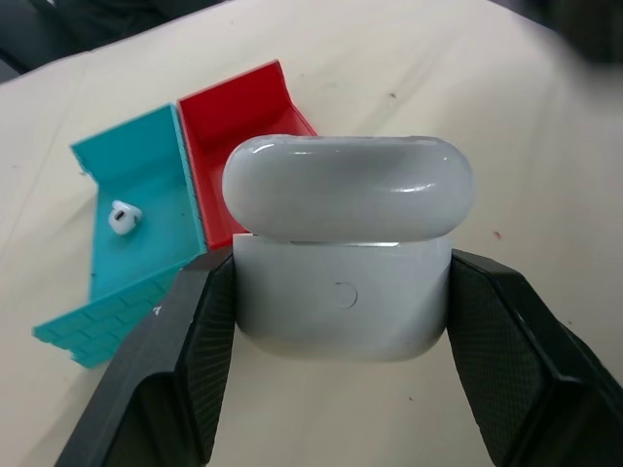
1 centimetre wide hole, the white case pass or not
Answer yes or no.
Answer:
no
